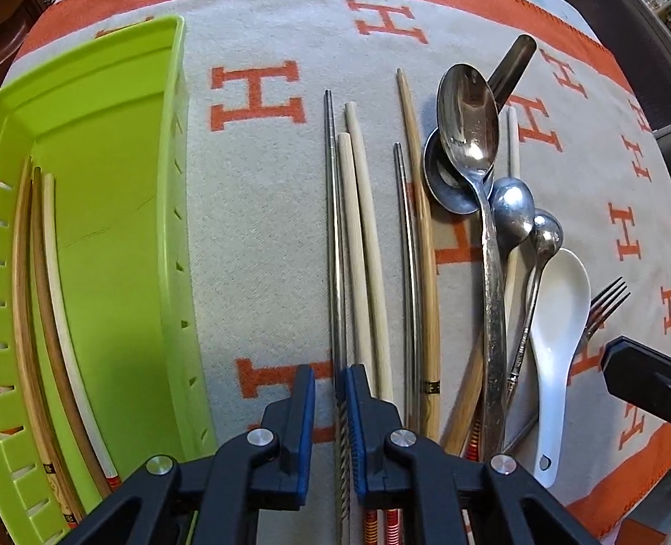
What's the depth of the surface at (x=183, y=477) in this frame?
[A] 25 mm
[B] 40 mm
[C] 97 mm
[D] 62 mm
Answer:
D
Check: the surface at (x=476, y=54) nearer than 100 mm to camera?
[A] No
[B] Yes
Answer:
A
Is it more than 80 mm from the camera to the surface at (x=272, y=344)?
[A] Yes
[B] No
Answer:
A
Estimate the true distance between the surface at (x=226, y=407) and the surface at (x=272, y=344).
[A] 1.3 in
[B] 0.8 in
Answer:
A
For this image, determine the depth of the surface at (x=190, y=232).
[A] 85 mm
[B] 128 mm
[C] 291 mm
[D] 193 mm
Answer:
B
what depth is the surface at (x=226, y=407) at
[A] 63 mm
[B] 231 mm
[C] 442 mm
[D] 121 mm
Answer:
D
